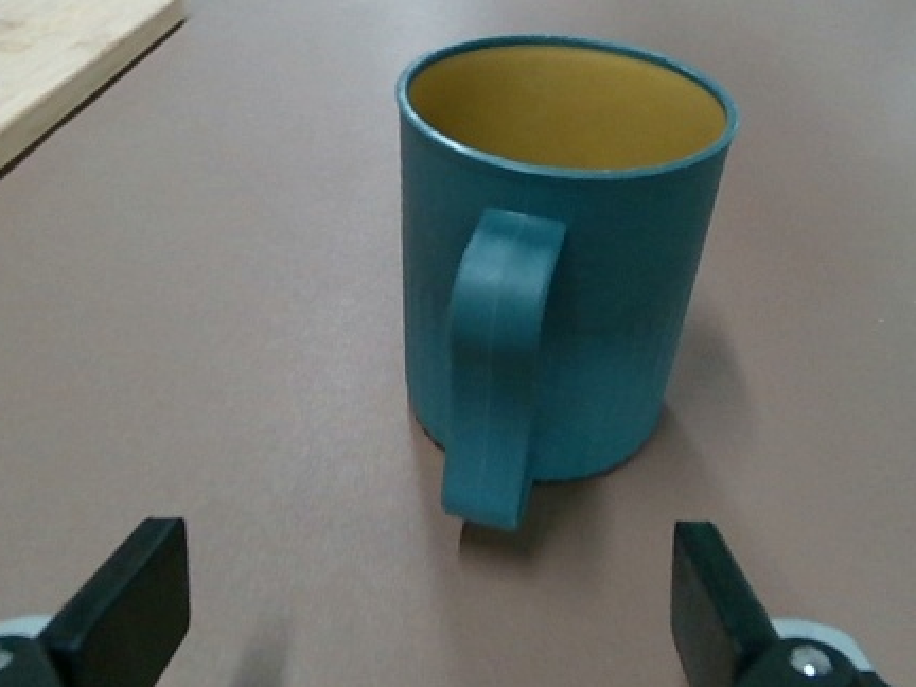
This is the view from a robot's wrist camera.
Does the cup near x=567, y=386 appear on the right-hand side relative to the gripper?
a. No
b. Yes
b
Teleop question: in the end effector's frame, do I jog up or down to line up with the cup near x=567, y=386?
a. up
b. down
a
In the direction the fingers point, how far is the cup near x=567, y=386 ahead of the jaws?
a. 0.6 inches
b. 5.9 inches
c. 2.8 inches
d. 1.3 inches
d
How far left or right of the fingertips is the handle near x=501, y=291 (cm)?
1.3 centimeters to the right
